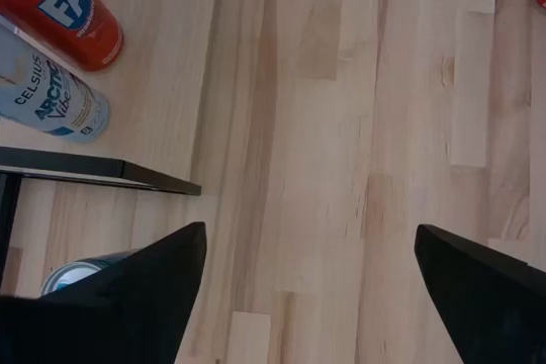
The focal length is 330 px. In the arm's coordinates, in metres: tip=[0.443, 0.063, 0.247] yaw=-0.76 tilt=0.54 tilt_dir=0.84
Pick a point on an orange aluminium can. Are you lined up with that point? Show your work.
Orange aluminium can: at (76, 24)
Spot straight below the gripper: (304, 247)
Offset right in the image ≈ -0.189 m
Offset up in the image ≈ 0.178 m
Image right, in the arm's axes = (cos(yaw), sin(yaw)) = (cos(-0.76), sin(-0.76)) = (0.725, -0.689)
Image up, in the arm's axes = (-sin(yaw), cos(yaw)) = (0.689, 0.725)
Move = offset right * image right + offset up * image up = -0.189 * (0.725, -0.689) + 0.178 * (0.689, 0.725) = (-0.014, 0.259) m
New position = tip + move = (0.443, 0.063) + (-0.014, 0.259) = (0.429, 0.322) m
Distance to move = sqrt((-0.014)^2 + 0.259^2) = 0.259 m
Lined up (within 0.02 m)? 0.259 >= 0.02, so no
